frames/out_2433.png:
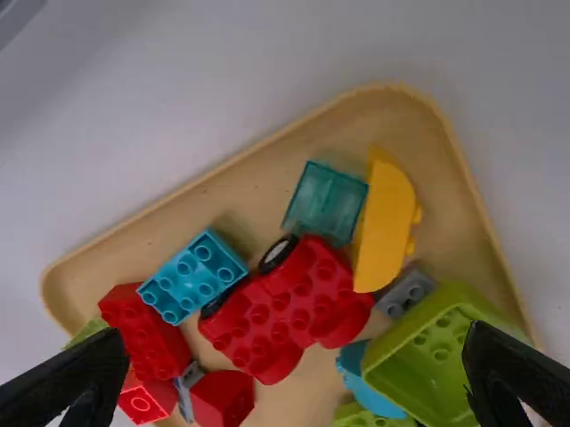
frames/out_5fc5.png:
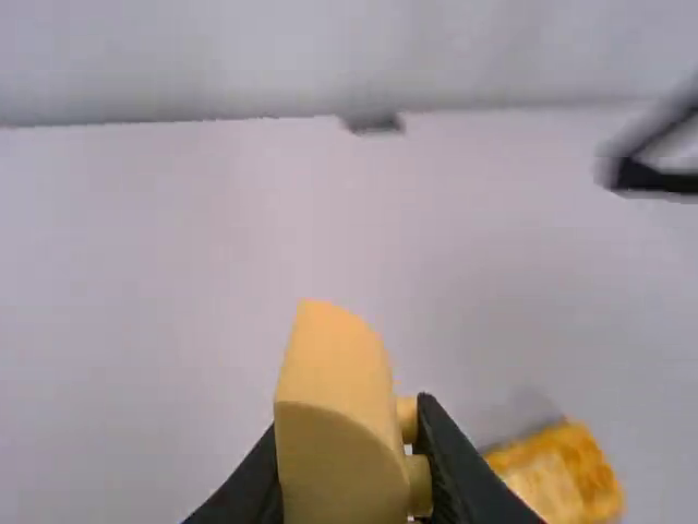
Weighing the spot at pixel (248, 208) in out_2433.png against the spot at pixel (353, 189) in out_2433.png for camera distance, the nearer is the spot at pixel (353, 189) in out_2433.png.
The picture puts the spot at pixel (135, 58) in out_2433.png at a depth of 7 in.
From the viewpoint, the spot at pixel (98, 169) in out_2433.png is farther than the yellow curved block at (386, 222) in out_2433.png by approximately 2 in.
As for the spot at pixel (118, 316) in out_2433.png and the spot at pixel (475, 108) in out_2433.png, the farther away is the spot at pixel (118, 316) in out_2433.png.
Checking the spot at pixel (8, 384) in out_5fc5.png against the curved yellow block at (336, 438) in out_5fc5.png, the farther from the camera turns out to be the spot at pixel (8, 384) in out_5fc5.png.
